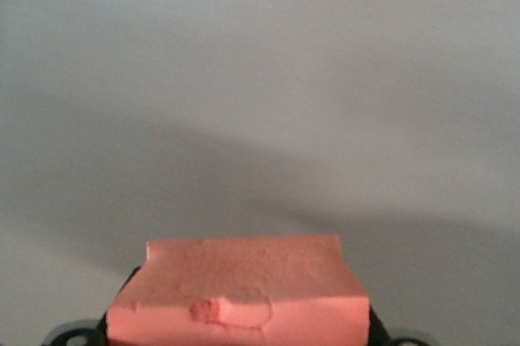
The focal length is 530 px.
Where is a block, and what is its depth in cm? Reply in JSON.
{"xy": [239, 334], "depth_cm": 11.7}
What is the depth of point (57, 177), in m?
0.247
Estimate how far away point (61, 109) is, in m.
0.241
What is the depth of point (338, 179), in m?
0.227
